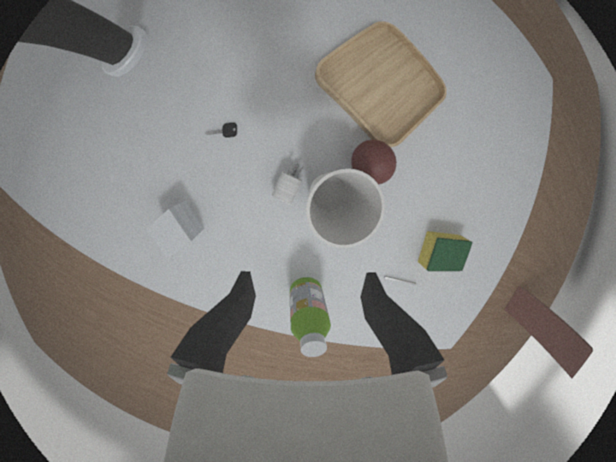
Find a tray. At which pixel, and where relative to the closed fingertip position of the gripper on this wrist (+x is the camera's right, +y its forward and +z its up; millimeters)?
(382, 82), offset (100, 121, 231)

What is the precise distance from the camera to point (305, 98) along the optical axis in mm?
239

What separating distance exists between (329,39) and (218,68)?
6.07 inches

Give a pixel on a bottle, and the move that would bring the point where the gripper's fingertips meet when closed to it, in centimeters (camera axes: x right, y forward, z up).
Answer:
(309, 316), offset (0.1, 13.2, -7.2)

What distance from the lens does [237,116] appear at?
0.24m

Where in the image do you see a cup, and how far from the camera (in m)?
(345, 208), 0.275 m

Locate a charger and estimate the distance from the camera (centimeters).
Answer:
(287, 185), 24.5 centimeters

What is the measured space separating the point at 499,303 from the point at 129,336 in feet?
10.32

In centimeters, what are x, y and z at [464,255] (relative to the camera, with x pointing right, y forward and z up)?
(26.9, 30.0, -4.2)

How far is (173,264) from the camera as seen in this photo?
0.30 metres

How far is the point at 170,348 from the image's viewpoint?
116.6 cm

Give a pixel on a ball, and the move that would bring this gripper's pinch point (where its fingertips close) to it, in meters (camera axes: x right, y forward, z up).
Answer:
[375, 160], offset (0.073, 0.108, 0.106)

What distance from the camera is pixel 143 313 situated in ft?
3.44

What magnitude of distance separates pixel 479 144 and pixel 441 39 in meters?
0.19

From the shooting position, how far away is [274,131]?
250mm

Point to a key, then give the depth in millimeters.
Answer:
(225, 130), 241 millimeters

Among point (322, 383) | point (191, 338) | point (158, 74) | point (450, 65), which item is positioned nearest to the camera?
point (322, 383)

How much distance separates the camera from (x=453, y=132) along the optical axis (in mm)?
264

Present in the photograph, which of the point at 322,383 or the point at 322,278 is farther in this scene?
the point at 322,278

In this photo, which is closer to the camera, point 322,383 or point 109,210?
point 322,383

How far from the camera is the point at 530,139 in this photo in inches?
10.61

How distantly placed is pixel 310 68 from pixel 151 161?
254 millimetres

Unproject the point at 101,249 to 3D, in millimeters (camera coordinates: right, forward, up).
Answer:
(-395, 277, -35)
